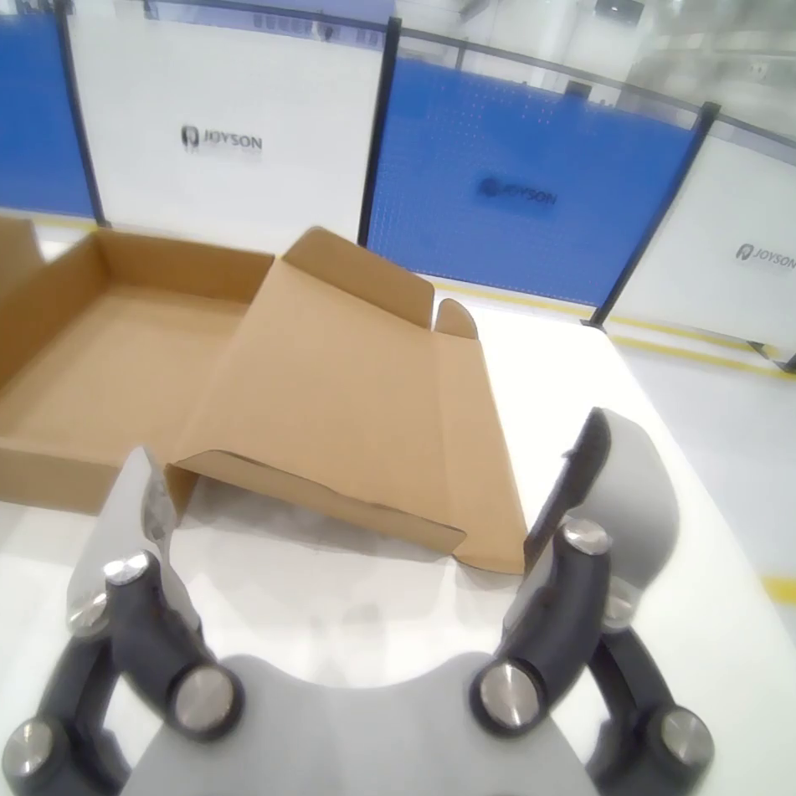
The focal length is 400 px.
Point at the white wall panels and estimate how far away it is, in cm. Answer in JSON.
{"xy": [221, 139], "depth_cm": 194.7}
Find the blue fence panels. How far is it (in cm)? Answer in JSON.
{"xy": [510, 169], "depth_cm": 194.0}
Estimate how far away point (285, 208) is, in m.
2.165
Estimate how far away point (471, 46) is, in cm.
163.5
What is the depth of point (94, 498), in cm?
26.6
